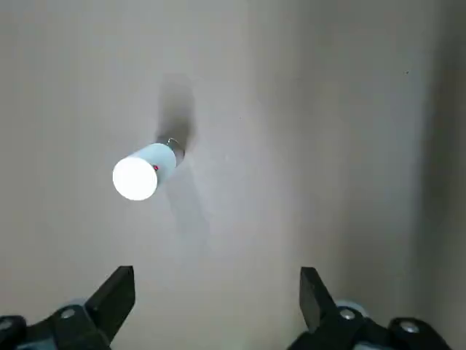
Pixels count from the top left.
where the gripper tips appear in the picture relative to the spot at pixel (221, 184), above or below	below
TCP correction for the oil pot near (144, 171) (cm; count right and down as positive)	[-11.0, -3.4]
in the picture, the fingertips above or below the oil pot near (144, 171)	below
